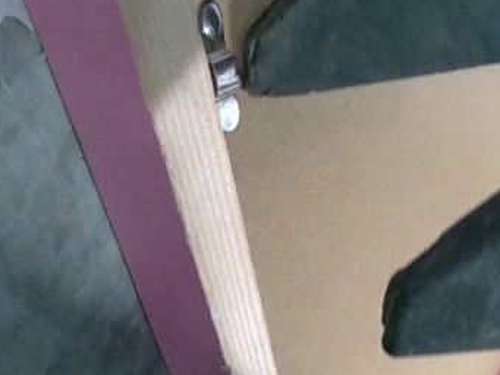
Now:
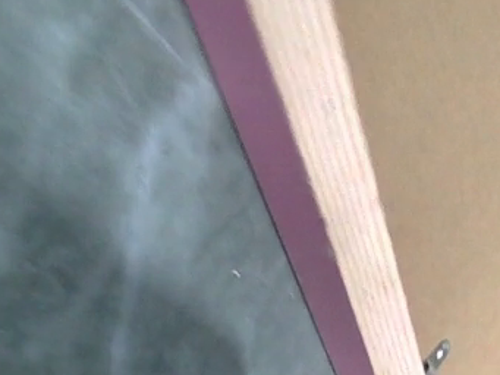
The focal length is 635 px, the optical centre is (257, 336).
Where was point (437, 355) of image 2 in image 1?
out of view
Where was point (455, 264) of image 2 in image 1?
out of view
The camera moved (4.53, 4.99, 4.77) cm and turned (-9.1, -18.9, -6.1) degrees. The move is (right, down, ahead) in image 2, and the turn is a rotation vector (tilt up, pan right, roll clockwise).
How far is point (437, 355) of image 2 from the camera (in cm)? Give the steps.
Match in image 1: out of view, so can't triangulate
Estimated depth ~ 19.3 cm
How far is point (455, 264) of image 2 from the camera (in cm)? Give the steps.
Match in image 1: out of view, so can't triangulate
Estimated depth ~ 17.9 cm
